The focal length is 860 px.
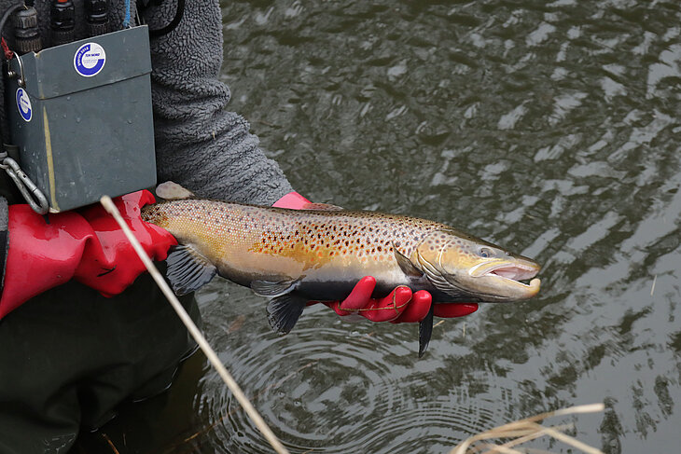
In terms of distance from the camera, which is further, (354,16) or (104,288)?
(354,16)

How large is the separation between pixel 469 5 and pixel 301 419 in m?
3.69

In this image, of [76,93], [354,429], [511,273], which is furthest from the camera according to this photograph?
[354,429]

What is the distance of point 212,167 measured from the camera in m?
3.12

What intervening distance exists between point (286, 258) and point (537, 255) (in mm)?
1934

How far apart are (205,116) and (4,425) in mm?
1219

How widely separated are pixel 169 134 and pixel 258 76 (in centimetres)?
262

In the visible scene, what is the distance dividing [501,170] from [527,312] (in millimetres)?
1104

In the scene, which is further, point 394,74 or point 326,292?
point 394,74

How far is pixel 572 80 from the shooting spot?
217 inches

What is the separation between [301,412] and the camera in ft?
11.6

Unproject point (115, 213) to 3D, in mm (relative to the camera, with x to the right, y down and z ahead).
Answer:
(-541, -34, 2078)

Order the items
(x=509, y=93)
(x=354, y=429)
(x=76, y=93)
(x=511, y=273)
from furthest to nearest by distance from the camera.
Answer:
(x=509, y=93) > (x=354, y=429) > (x=511, y=273) > (x=76, y=93)

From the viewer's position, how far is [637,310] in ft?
13.2

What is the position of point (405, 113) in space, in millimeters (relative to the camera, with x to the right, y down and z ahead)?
(397, -697, 5297)

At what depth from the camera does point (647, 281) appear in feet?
13.7

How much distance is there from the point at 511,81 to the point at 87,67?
12.1 feet

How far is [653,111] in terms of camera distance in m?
5.26

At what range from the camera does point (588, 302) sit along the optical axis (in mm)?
4086

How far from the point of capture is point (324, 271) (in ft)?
9.02

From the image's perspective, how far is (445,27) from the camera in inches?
234

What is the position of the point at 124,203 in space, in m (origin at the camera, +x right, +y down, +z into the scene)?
(-0.68, -0.07, 2.72)
